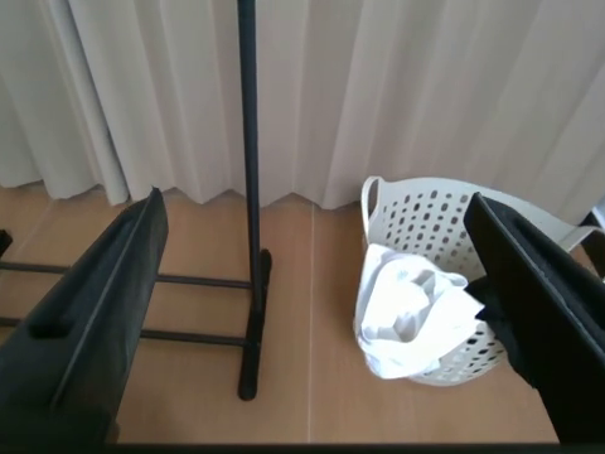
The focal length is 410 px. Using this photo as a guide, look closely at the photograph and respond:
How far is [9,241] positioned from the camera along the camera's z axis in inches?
44.32

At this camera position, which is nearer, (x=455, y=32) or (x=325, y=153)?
(x=455, y=32)

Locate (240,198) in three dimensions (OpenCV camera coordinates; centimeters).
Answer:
(-20.0, -9.0, 131.5)

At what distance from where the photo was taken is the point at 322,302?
42.31 inches

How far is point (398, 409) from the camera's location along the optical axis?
904 millimetres

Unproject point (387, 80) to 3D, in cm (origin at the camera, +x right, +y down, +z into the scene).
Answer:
(20.4, -35.3, 99.5)

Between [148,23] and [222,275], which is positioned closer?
[148,23]

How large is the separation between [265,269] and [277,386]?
309 mm

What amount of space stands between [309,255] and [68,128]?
0.755 metres

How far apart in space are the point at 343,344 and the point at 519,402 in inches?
16.10

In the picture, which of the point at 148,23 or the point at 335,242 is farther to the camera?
the point at 335,242

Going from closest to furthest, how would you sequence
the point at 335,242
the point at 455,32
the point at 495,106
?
the point at 455,32
the point at 495,106
the point at 335,242

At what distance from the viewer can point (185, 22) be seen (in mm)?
893

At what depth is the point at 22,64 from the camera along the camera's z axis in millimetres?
946

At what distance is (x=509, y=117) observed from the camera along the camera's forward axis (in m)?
1.041

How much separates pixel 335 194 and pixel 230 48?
1.626ft

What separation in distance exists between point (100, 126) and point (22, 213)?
1.400ft

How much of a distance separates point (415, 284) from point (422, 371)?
15.1 centimetres

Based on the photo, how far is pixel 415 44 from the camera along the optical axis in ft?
3.014

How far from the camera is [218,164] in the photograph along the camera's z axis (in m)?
1.196

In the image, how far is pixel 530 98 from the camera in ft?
3.287

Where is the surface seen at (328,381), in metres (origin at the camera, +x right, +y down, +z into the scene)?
(0.058, 0.351, 0.934)

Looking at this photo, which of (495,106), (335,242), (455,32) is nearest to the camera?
(455,32)
